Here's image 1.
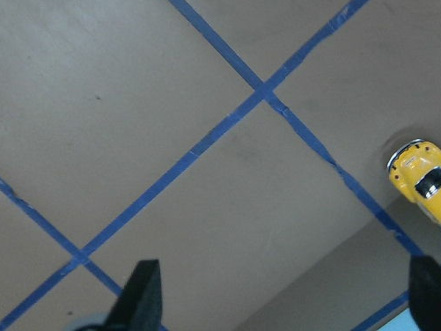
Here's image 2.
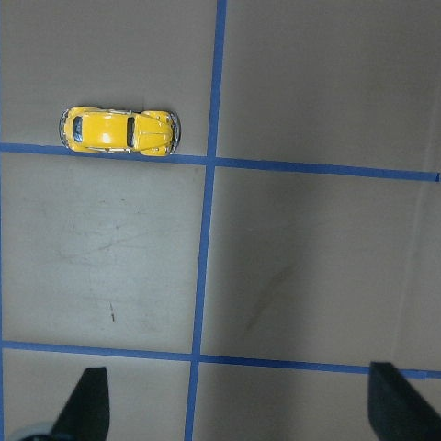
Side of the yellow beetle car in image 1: right.
